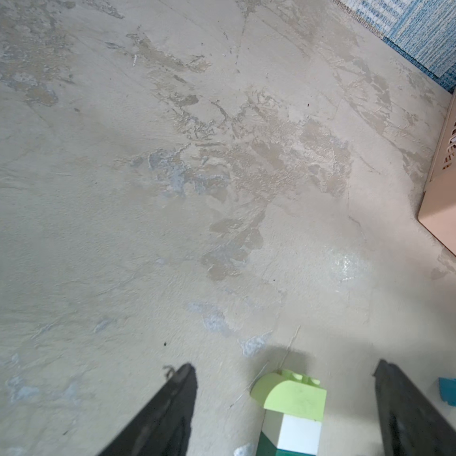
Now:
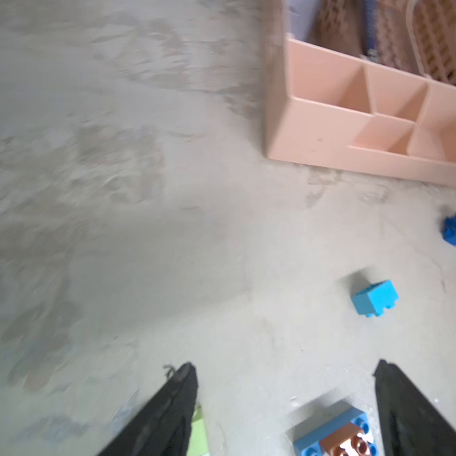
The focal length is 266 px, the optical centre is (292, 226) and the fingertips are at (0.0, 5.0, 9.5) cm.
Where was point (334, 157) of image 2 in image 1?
out of view
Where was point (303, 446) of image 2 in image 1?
out of view
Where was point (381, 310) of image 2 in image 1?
out of view
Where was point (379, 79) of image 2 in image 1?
out of view
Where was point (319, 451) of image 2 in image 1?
out of view
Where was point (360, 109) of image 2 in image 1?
out of view
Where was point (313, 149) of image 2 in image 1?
out of view
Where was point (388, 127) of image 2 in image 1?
out of view
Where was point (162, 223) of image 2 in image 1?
[333, 218]
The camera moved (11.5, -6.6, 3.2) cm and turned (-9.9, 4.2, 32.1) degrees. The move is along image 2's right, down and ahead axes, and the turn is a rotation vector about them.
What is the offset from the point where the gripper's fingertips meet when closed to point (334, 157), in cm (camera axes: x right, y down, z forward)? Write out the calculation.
In image 1: out of view, so can't triangulate
Estimated depth ≈ 29.0 cm
Right of the camera ≈ 4.6 cm
Down from the camera ≈ -7.1 cm
From the fingertips = (right, down, depth) - fingertips = (4.6, -7.1, 29.0) - (0.0, 5.0, 9.5) = (4.6, -12.1, 19.5) cm
Would closing now pinch that exact spot? no
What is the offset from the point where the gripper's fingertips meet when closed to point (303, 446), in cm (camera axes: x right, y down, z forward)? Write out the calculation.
In image 1: out of view, so can't triangulate
Estimated depth ≈ 20.6 cm
Right of the camera ≈ 0.9 cm
Down from the camera ≈ 16.0 cm
From the fingertips = (right, down, depth) - fingertips = (0.9, 16.0, 20.6) - (0.0, 5.0, 9.5) = (0.9, 11.0, 11.1) cm
Would closing now pinch that exact spot? no
